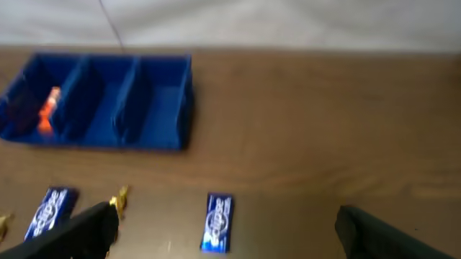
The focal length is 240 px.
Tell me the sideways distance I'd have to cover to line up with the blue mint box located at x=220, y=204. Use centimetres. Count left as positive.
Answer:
+1.7
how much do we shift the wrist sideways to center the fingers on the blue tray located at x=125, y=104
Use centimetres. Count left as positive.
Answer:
+16.9
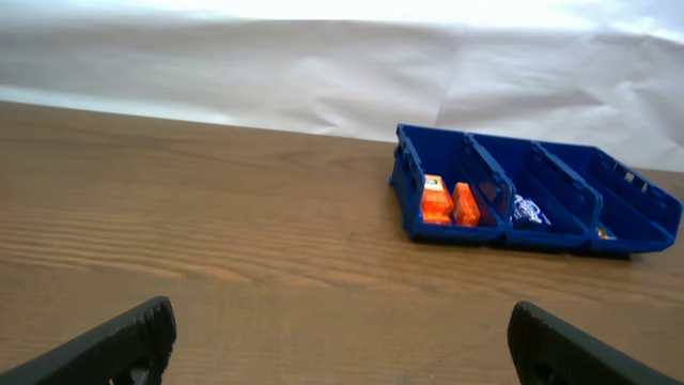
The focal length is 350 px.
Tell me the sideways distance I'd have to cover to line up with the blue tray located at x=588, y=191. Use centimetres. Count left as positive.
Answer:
-26.5
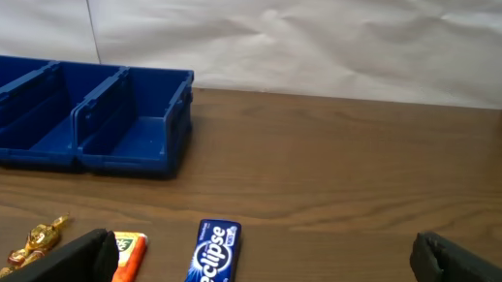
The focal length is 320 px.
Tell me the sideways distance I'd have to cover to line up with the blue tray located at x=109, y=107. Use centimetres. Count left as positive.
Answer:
+20.2
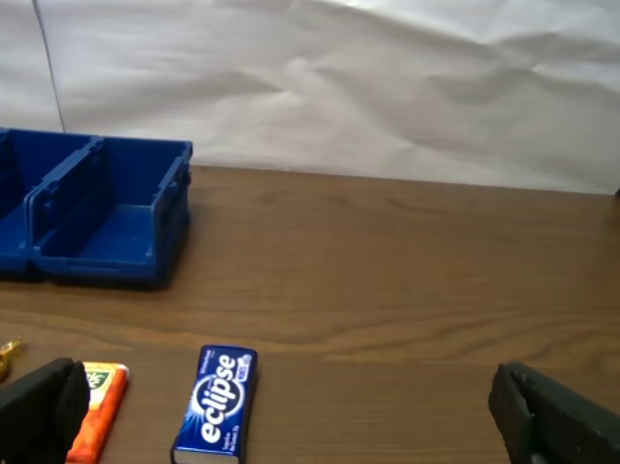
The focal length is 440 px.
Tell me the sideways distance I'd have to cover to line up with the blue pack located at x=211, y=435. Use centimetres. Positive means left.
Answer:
+4.6
